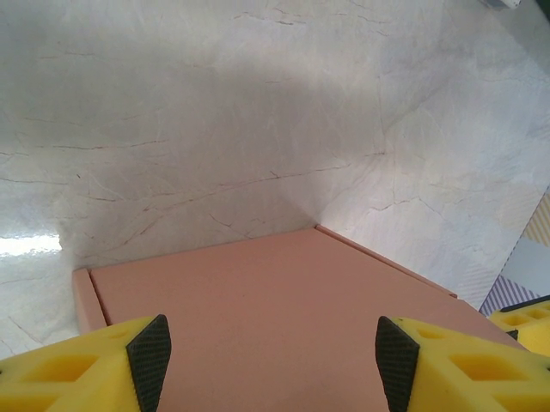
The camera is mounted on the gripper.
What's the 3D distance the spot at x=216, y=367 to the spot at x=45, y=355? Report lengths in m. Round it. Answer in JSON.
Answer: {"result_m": 0.06}
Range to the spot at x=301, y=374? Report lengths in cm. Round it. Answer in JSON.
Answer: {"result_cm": 11}
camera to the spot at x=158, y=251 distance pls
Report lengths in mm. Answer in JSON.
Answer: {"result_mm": 172}
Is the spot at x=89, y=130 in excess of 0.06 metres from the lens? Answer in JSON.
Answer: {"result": true}
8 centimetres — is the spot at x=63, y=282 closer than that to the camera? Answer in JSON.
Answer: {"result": false}
